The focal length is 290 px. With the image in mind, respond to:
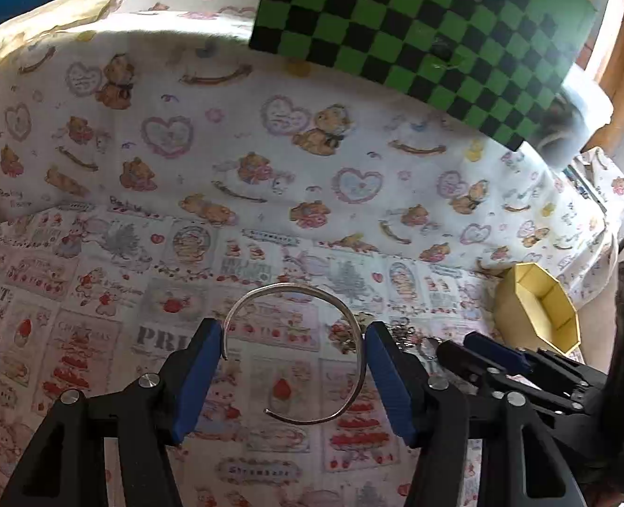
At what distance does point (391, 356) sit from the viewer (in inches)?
3.52

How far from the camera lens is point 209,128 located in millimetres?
151

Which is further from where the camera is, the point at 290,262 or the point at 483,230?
the point at 483,230

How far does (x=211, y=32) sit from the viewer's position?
0.364 feet

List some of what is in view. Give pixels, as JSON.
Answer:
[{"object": "white roll", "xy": [573, 126]}, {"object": "thin silver open bangle", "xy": [288, 286]}, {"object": "green-and-black checkered board", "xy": [423, 9]}]

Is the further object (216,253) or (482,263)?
(482,263)

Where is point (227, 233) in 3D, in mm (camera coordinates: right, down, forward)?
(-63, -15, 209)

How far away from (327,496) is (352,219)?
0.633ft

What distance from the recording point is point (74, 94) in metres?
0.11

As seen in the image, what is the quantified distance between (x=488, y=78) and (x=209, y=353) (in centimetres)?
18.3

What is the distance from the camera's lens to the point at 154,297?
0.518 feet

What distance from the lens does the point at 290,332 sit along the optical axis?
0.580 feet

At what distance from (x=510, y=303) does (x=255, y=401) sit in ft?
0.81

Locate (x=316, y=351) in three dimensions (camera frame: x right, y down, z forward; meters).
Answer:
(0.004, 0.062, 0.175)

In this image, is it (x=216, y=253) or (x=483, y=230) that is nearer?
(x=216, y=253)

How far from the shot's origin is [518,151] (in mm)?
169

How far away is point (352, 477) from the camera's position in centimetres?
12.8

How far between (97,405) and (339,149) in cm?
17.7
